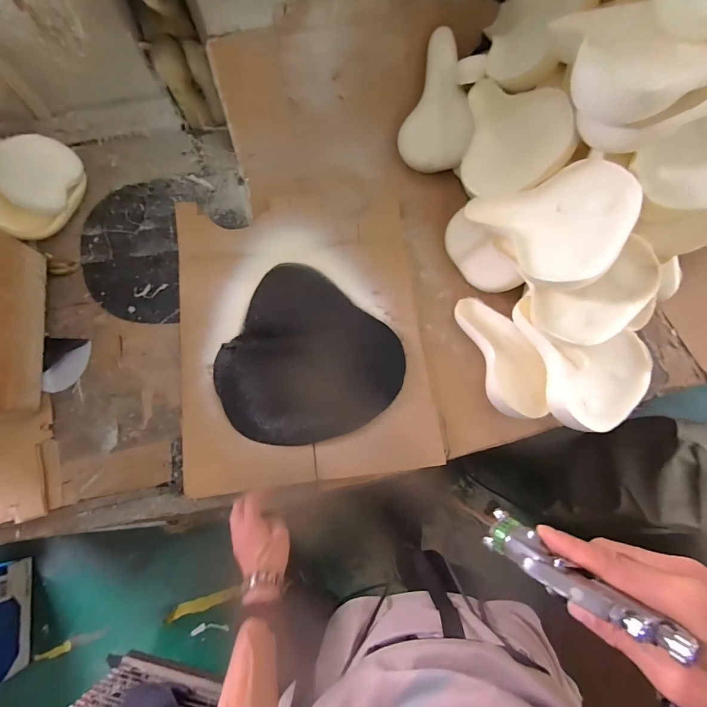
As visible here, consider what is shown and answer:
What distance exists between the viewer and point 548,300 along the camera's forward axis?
1.921ft

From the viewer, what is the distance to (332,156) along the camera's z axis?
0.843m

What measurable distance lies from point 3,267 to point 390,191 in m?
0.748

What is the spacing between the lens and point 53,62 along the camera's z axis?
70.8 cm

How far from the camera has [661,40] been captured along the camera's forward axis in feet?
1.529

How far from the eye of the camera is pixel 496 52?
68.2 cm

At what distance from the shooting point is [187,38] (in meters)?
0.805

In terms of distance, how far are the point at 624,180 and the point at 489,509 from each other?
4.213 feet

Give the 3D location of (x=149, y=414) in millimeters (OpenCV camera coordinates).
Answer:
(-391, 116, 677)

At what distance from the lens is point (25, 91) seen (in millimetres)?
728

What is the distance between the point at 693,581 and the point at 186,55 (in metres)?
1.141

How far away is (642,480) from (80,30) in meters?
1.594

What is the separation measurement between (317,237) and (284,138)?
24.2 cm

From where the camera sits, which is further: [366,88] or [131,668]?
[131,668]

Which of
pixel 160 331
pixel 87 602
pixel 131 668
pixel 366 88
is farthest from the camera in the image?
pixel 87 602

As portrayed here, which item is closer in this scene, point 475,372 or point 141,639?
point 475,372

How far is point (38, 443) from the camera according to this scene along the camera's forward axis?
63.6cm

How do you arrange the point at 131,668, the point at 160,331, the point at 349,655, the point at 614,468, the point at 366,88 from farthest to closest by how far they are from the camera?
the point at 131,668 → the point at 614,468 → the point at 366,88 → the point at 160,331 → the point at 349,655

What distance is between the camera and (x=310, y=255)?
2.507 feet

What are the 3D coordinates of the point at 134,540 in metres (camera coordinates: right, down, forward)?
(-0.842, 0.720, 1.359)

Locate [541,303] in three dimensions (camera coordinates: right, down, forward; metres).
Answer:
(0.315, -0.083, 0.591)

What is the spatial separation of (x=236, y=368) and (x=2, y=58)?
0.742m

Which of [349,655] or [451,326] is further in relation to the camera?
[451,326]
